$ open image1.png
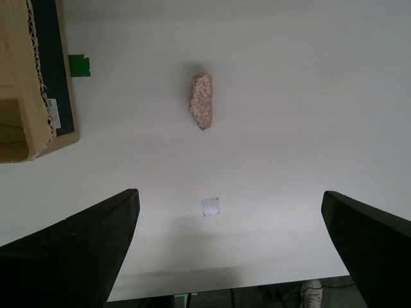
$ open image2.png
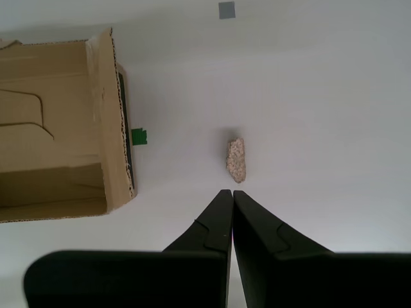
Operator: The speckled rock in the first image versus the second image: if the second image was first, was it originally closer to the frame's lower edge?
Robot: Yes.
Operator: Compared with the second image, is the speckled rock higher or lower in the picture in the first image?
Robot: Higher.
